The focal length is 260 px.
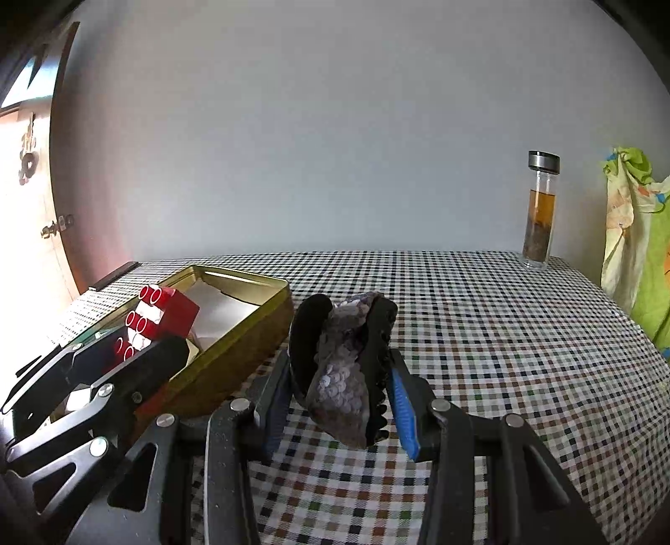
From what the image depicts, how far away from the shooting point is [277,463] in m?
0.141

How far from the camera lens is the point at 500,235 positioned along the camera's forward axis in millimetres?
431

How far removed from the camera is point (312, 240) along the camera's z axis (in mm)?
501

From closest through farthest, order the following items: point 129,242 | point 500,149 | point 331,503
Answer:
point 331,503 < point 500,149 < point 129,242

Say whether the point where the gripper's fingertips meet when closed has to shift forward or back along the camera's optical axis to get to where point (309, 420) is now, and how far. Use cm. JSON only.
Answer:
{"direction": "forward", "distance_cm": 4.6}

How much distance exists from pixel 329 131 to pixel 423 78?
0.204 meters

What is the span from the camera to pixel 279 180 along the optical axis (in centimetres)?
45.4

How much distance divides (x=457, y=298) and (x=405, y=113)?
325mm

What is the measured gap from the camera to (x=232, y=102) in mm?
385

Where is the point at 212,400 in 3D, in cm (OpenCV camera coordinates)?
(-10.3, 9.2, 17.9)

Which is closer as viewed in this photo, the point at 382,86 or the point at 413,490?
the point at 413,490

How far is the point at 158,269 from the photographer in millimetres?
500

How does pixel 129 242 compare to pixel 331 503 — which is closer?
pixel 331 503

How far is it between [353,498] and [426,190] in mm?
456

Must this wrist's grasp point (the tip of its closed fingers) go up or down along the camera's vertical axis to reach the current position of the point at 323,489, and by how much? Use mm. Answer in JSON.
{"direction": "down", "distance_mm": 89}

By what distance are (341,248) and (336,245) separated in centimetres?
1.1

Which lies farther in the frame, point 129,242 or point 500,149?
point 129,242

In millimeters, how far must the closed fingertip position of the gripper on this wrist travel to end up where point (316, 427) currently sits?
78

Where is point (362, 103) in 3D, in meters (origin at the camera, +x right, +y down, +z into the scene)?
(0.043, -0.325, 0.365)

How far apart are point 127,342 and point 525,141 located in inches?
23.78

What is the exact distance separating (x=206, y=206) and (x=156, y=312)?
491 mm

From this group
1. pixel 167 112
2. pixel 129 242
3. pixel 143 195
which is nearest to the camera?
pixel 167 112

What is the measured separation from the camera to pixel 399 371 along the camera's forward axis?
97 millimetres

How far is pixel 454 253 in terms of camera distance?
1.479 feet

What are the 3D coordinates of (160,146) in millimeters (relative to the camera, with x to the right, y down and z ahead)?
(-429, -343, 439)

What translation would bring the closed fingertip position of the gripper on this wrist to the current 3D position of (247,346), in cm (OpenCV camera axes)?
(-8.1, 1.5, 8.4)

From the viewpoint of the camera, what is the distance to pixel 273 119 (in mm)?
397
